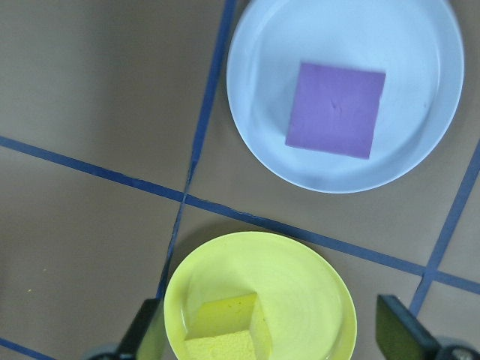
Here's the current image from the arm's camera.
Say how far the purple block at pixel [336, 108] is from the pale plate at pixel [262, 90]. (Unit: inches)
Roughly 2.7 inches.
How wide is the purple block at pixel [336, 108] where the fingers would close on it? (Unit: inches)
Roughly 2.7 inches.
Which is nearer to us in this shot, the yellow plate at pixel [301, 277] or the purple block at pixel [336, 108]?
The purple block.
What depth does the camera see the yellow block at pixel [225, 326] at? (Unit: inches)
Roughly 12.3 inches.
